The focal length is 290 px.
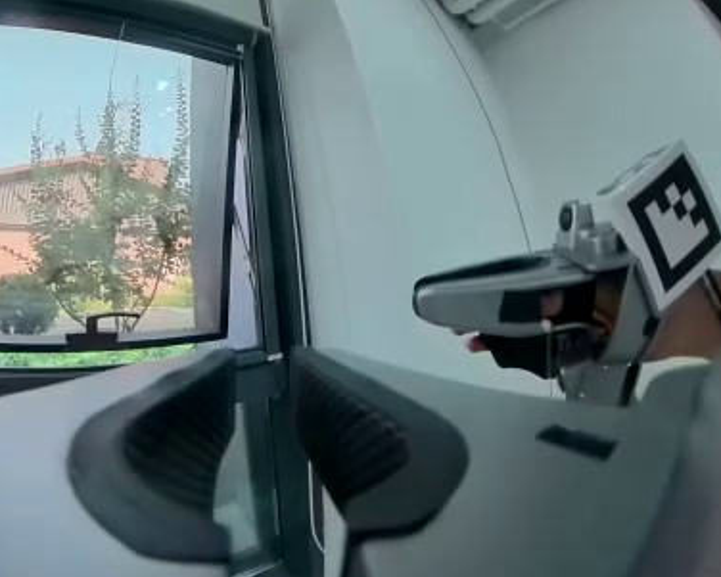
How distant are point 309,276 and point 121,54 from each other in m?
0.717

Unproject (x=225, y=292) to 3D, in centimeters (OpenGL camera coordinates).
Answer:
(-34.0, -2.2, -69.7)

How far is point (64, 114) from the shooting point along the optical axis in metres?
0.324

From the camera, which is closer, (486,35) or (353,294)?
(353,294)

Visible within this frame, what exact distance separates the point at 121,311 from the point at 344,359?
0.668m

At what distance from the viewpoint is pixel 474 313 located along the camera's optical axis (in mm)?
189

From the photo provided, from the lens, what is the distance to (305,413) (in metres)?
0.113

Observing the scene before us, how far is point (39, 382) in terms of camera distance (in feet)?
0.876

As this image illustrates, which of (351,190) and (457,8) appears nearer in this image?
(351,190)

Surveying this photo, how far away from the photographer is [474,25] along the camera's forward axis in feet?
4.607

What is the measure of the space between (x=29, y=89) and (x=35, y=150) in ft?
0.508

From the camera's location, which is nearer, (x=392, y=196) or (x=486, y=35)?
(x=392, y=196)

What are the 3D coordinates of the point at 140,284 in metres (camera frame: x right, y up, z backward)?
(-0.495, -0.017, -0.547)

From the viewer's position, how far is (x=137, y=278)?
0.538 m

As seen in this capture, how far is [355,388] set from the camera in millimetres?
89

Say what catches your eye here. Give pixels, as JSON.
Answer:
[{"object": "thin cord", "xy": [117, 64]}]

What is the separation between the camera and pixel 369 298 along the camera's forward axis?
1.554 feet

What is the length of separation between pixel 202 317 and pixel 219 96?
609 millimetres
